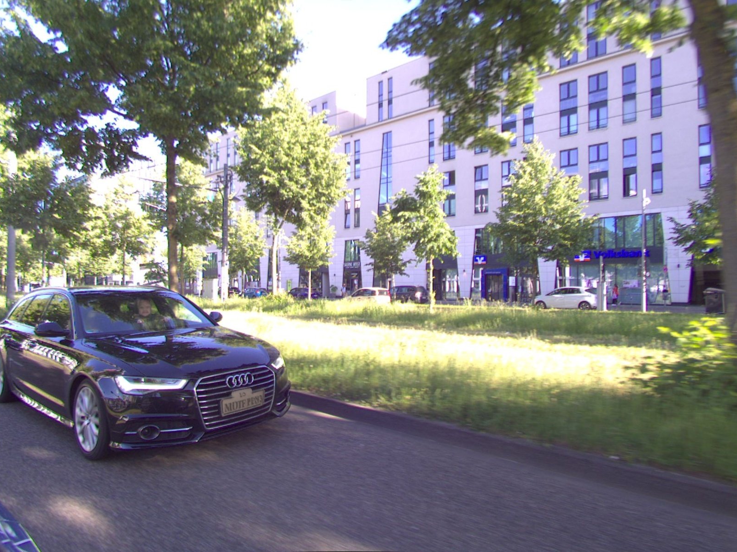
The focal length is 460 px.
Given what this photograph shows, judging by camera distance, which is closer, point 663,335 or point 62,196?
point 663,335

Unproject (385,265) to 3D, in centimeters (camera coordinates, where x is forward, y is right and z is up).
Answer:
(3382, 125, 75)

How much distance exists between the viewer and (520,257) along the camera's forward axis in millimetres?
27636

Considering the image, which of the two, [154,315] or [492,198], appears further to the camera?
[492,198]

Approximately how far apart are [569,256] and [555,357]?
18.9 meters

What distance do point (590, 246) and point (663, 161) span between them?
15.5 m

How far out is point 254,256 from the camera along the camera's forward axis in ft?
149

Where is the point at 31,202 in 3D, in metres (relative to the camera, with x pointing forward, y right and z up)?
(15.75, -11.91, 2.54)

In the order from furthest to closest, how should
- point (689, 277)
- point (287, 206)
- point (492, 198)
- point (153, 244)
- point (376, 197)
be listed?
1. point (376, 197)
2. point (492, 198)
3. point (153, 244)
4. point (689, 277)
5. point (287, 206)

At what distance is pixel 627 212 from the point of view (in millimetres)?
36811

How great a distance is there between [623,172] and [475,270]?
48.2 ft

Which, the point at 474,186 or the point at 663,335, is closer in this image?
the point at 663,335

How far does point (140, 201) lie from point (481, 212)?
29.8 m

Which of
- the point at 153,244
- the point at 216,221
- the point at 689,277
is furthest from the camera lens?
the point at 153,244

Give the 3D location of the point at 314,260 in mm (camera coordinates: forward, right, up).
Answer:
(39661, -4717, 1298)

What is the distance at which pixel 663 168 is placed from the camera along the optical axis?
35.4 meters

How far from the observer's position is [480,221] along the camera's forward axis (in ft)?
146

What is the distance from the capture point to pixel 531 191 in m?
26.8

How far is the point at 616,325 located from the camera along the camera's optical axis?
13.4 metres

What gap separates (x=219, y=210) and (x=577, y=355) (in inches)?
1070

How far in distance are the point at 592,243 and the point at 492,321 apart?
14.8 m

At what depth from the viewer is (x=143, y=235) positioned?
37.9m

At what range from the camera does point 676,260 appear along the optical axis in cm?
3479
